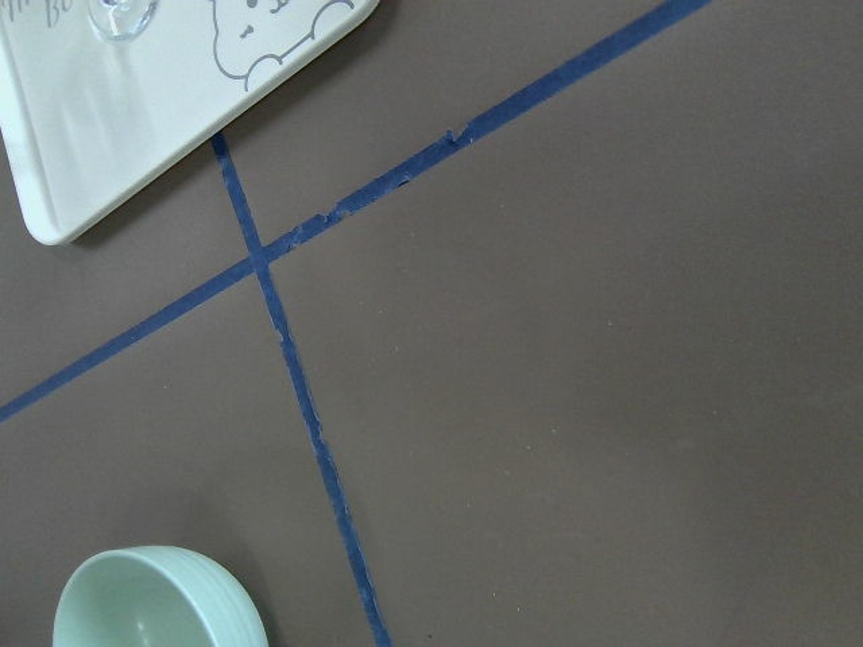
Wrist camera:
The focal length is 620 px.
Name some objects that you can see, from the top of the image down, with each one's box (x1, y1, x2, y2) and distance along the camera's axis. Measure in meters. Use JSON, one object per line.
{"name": "white tray", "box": [0, 0, 378, 244], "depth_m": 0.408}
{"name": "light green bowl", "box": [53, 546, 267, 647], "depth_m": 0.362}

